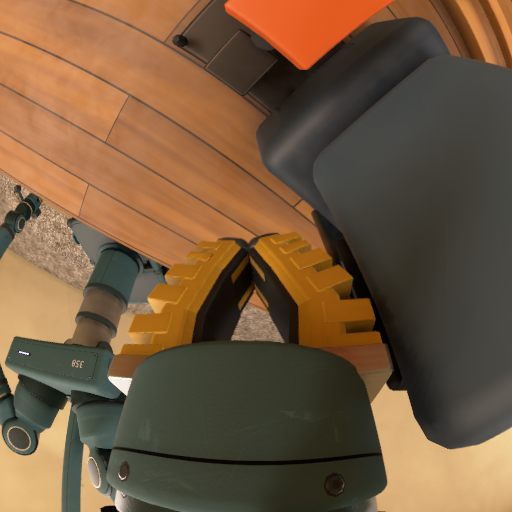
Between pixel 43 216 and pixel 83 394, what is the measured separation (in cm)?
142.1

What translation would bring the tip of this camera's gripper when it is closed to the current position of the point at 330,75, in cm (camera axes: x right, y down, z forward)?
(5.4, -13.5, 1.3)

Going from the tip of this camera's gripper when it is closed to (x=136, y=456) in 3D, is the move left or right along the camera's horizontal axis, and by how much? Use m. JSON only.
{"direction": "left", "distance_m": 0.018}

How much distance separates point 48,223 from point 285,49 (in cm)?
180.2

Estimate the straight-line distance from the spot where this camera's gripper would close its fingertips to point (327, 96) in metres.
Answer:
0.12

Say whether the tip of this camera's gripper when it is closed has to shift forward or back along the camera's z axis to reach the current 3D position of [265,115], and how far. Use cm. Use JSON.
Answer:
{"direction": "forward", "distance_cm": 8.8}

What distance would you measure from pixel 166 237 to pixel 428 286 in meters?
0.30

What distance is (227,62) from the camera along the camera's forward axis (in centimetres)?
9.5

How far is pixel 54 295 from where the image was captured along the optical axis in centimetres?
145.5

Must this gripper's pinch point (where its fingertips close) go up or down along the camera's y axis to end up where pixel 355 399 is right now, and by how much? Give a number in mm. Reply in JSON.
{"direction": "down", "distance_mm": 21}

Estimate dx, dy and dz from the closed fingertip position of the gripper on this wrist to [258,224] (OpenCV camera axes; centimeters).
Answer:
(0.5, -4.8, 18.1)

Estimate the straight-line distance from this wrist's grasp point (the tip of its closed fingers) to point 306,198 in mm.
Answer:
90

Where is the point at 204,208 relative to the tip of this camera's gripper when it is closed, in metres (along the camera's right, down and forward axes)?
(-0.058, -0.065, 0.159)

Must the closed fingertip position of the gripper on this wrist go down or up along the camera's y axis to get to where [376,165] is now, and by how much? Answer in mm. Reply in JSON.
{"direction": "up", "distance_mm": 49}

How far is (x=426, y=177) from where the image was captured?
0.228ft

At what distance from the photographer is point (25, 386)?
1.140 feet

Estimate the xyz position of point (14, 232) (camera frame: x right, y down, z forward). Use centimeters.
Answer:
(-80.3, -7.8, 51.4)

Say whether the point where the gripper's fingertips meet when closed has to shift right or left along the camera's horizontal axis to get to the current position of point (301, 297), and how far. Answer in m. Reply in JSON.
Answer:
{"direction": "right", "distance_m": 0.017}

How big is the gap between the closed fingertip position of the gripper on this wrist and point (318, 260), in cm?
3.8

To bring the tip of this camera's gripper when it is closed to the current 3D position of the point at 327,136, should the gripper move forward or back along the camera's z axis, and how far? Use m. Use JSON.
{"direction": "forward", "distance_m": 0.022}
